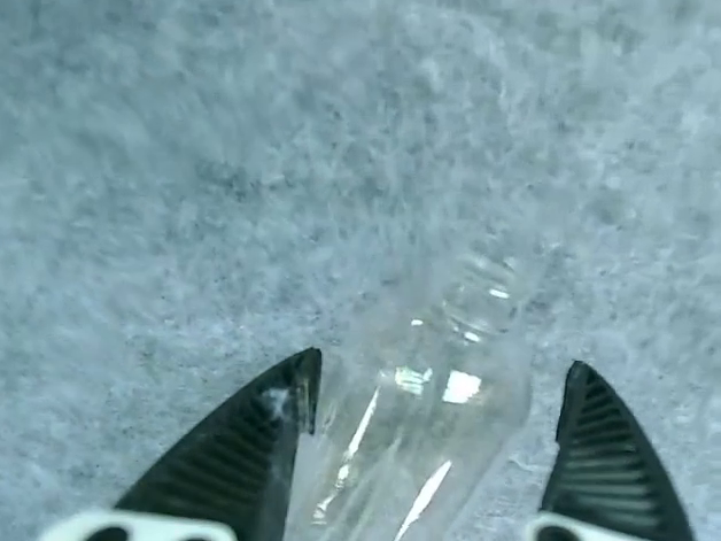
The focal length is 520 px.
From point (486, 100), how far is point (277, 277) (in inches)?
2.40

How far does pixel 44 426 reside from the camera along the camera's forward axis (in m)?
0.151

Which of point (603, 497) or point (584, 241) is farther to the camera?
point (584, 241)

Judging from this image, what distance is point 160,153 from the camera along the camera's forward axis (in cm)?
11.3

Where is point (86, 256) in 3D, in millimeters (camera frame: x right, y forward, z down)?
(-65, 125, -3)

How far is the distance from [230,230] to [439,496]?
9.1 centimetres

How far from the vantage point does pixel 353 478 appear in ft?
0.460

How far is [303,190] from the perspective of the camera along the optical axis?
0.374 feet

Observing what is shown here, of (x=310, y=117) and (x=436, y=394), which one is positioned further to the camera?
(x=436, y=394)

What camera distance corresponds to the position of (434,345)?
5.05 inches

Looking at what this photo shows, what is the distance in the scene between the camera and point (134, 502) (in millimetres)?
80

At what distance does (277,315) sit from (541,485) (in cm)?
8.9

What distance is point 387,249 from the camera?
11.8 cm

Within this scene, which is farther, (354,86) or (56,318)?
(56,318)

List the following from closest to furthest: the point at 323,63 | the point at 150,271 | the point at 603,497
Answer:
1. the point at 603,497
2. the point at 323,63
3. the point at 150,271

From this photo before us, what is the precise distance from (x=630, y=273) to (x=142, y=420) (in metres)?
0.133

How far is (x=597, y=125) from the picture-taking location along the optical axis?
104 mm

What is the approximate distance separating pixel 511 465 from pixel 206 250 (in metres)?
0.100

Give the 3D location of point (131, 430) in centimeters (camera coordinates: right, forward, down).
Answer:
(-6.5, 14.9, 4.5)

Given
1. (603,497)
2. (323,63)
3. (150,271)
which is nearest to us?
(603,497)

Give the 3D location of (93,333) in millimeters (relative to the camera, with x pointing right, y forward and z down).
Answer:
(-69, 135, 16)

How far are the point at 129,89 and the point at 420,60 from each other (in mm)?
60

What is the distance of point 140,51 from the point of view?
104 mm
